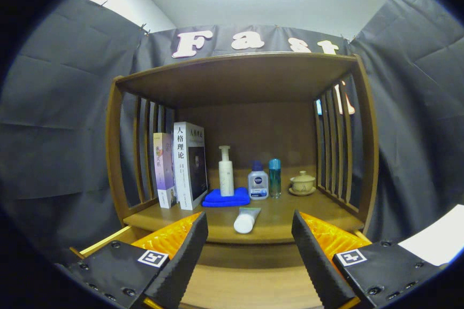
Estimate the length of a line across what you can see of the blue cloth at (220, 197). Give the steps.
True size ≈ 12.3 cm
Edge pixels: (204, 199), (248, 195)
Size in the image = √((248 − 204)² + (199 − 195)²) = 44 px
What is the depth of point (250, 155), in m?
0.617
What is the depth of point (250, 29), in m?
0.972
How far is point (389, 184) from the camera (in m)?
0.767
